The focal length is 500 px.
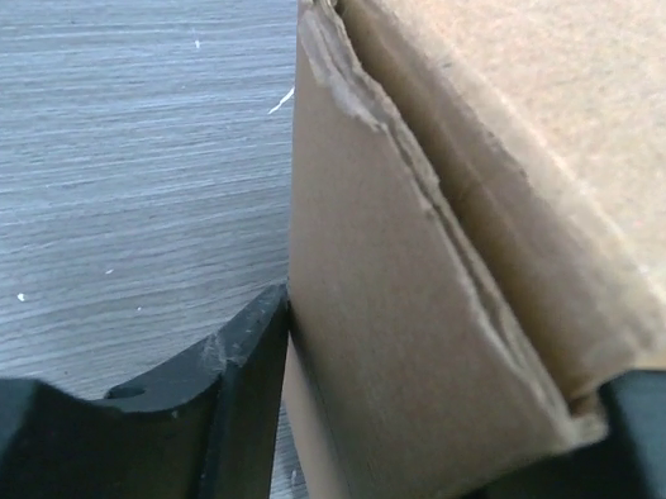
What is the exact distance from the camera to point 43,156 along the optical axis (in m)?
0.236

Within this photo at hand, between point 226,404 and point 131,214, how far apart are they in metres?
0.182

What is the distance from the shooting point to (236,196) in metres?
0.250

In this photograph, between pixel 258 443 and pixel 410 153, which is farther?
pixel 258 443

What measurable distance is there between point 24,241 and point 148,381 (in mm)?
180

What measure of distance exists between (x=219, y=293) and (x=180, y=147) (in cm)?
7.8

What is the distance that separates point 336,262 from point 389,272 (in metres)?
0.022

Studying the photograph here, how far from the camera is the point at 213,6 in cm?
27.9

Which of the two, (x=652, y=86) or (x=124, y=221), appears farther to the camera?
(x=124, y=221)

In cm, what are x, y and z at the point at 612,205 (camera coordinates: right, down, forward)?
(2.9, -0.4, 5.0)

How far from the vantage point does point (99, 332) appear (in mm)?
220

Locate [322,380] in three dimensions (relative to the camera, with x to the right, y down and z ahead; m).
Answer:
(-0.003, 0.032, 0.121)

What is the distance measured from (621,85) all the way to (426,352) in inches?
1.64

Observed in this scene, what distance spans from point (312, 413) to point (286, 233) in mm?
123

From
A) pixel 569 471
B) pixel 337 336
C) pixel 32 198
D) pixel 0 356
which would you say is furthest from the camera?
pixel 32 198

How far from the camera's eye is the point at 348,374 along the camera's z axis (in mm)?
100

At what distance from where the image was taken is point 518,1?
66 mm

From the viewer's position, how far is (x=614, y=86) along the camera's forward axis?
0.193 feet

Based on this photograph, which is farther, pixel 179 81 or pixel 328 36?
pixel 179 81

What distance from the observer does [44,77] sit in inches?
9.71

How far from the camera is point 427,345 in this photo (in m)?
0.066

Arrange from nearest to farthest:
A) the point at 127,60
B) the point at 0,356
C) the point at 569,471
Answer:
the point at 569,471 < the point at 0,356 < the point at 127,60

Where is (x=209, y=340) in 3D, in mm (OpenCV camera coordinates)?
(-26, 19, 105)
